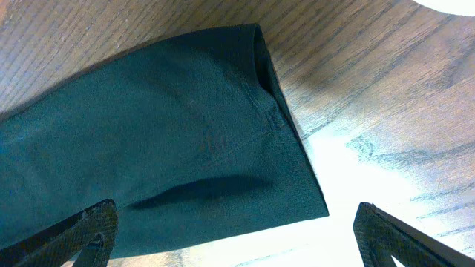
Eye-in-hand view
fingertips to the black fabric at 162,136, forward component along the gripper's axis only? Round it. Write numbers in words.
seven centimetres

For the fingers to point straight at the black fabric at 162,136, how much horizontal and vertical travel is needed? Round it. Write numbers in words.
left five centimetres / up zero centimetres

